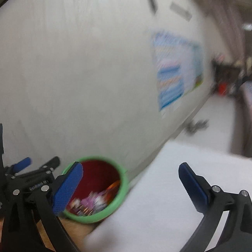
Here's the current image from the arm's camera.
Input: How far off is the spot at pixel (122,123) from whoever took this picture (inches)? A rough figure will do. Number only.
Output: 25
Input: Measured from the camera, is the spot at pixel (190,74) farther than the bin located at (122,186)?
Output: yep
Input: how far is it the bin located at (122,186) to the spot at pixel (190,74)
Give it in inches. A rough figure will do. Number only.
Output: 50
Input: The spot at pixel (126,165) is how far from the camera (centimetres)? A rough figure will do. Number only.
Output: 75
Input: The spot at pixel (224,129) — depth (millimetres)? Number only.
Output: 1032
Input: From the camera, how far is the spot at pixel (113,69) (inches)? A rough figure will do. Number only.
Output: 20
